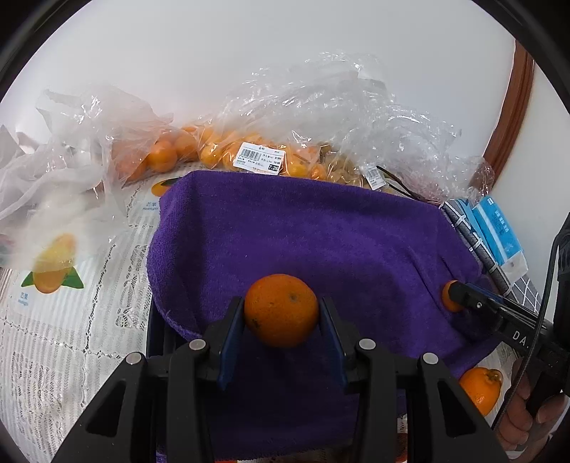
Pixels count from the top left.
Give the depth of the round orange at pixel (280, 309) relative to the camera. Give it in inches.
~4.0 inches
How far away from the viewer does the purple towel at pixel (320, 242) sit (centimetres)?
~19.9 centimetres
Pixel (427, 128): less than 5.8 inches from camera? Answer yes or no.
No
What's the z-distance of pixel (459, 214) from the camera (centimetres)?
~23.2 centimetres
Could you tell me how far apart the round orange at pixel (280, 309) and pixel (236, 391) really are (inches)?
~2.3 inches
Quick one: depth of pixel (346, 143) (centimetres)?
~28.3 centimetres
